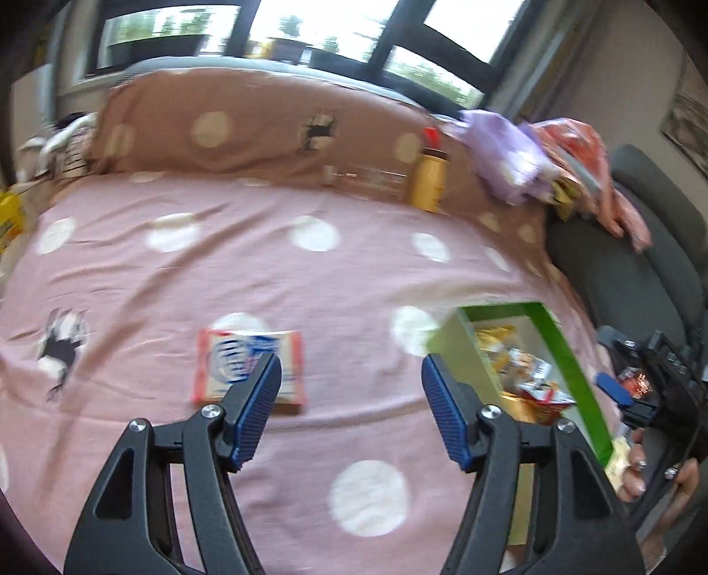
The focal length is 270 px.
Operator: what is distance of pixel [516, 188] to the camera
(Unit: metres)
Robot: ~0.545 metres
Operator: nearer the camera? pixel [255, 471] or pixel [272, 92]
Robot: pixel [255, 471]
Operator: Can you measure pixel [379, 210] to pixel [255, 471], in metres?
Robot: ~0.448 metres
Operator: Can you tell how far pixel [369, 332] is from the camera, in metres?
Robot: ~0.301 metres
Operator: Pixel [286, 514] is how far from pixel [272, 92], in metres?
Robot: ~0.596 metres
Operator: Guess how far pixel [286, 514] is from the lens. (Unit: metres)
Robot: ~0.151 metres
